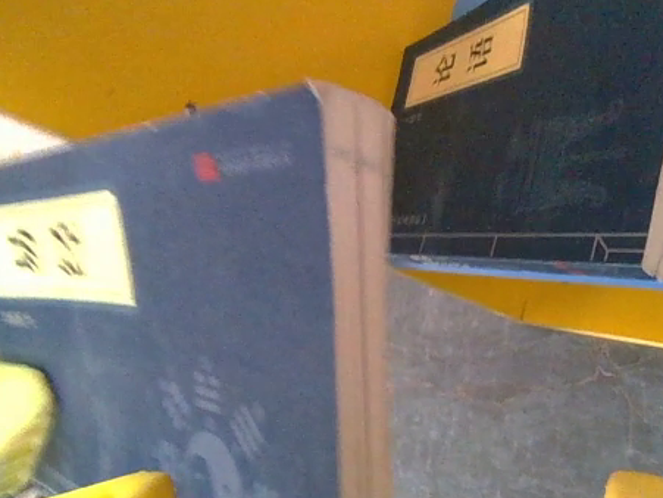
| depth to the cover @ <191, 406> (cm) | 14 |
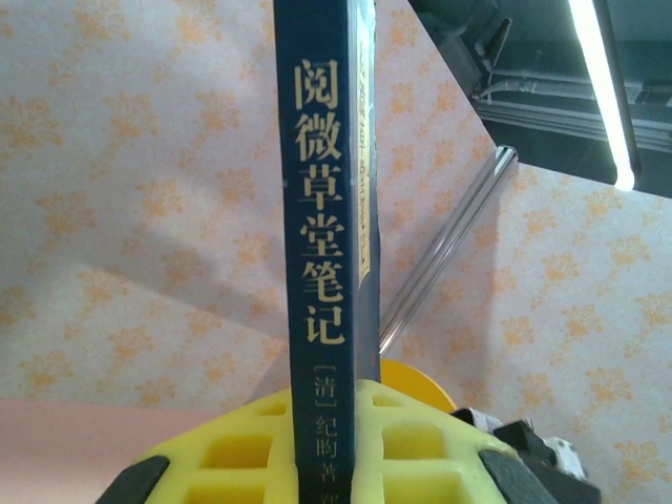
| depth to the surface at <278, 296> (cm) | 64 |
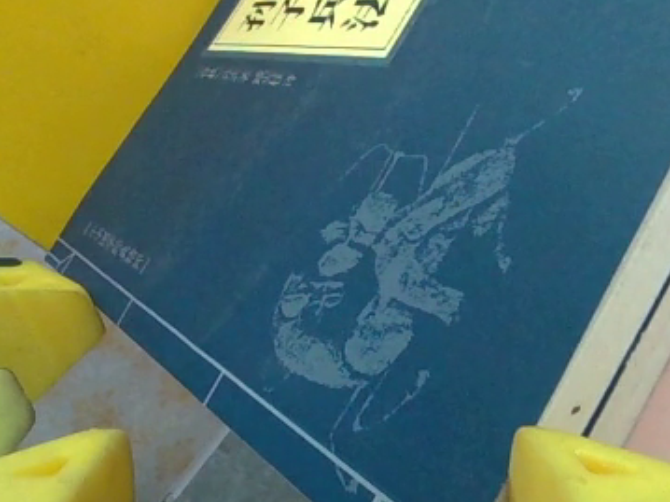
| depth to the top book @ <499, 176> (cm) | 13 |
